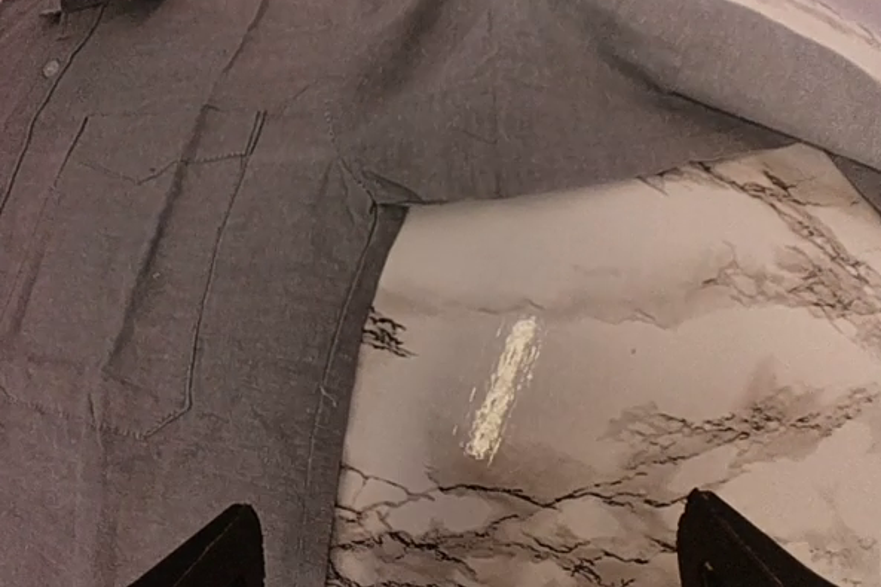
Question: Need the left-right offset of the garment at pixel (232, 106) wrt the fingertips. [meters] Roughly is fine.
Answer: Left 0.11 m

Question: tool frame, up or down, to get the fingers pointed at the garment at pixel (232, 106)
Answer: Up

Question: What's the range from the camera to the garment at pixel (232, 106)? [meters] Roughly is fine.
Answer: 0.21 m

